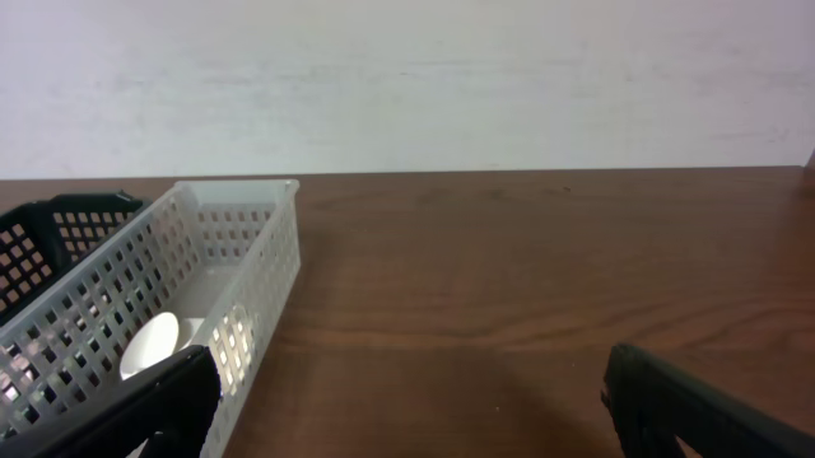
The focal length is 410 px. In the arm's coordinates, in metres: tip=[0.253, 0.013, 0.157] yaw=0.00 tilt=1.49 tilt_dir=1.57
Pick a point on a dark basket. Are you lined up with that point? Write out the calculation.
Dark basket: at (55, 229)
Going straight down, the gripper lands: below the picture
Offset right in the picture ≈ -0.323 m
Offset up in the picture ≈ 0.257 m
Picture right, in the arm's axes = (cos(yaw), sin(yaw)) = (cos(0.00), sin(0.00)) = (1.000, 0.000)
Picture up, in the arm's axes = (-sin(yaw), cos(yaw)) = (0.000, 1.000)
Move = offset right · picture right + offset up · picture up = -0.323 · (1.000, 0.000) + 0.257 · (0.000, 1.000) = (-0.323, 0.257) m
Goal = tip + move = (0.253, 0.013) + (-0.323, 0.257) = (-0.070, 0.270) m
Length of the move = √((-0.323)² + 0.257²) = 0.413 m
Lined up (within 0.02 m)? 0.413 ≥ 0.02, so no
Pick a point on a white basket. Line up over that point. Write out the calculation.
White basket: at (199, 261)
Going straight down, the gripper lands: below the picture
Offset right in the picture ≈ -0.219 m
Offset up in the picture ≈ 0.285 m
Picture right, in the arm's axes = (cos(yaw), sin(yaw)) = (cos(0.00), sin(0.00)) = (1.000, 0.000)
Picture up, in the arm's axes = (-sin(yaw), cos(yaw)) = (0.000, 1.000)
Move = offset right · picture right + offset up · picture up = -0.219 · (1.000, 0.000) + 0.285 · (0.000, 1.000) = (-0.219, 0.285) m
Goal = tip + move = (0.253, 0.013) + (-0.219, 0.285) = (0.034, 0.298) m
Length of the move = √((-0.219)² + 0.285²) = 0.359 m
Already lined up (within 0.02 m)? 0.359 ≥ 0.02, so no
